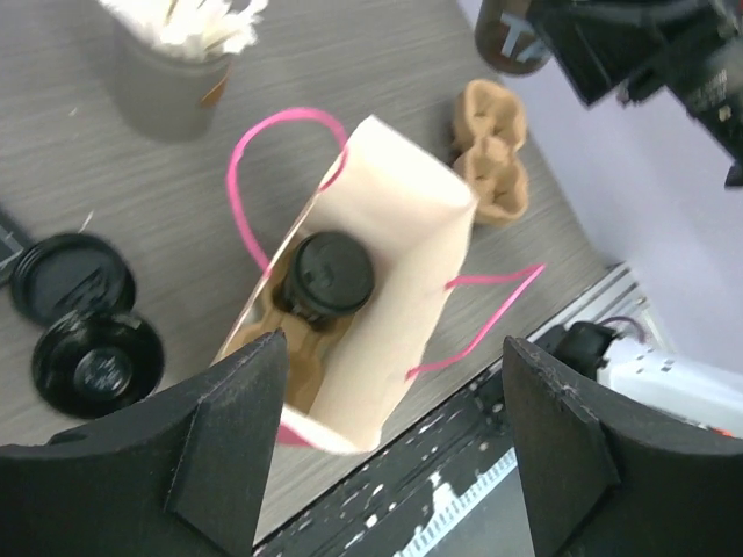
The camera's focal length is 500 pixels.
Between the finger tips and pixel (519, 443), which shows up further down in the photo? pixel (519, 443)
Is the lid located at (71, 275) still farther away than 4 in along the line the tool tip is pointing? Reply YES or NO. YES
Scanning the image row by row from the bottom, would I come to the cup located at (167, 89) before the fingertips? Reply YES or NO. NO
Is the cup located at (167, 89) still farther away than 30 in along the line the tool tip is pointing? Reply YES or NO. NO
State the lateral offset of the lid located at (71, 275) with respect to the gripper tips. left by 0.299 m
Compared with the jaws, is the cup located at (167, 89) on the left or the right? left
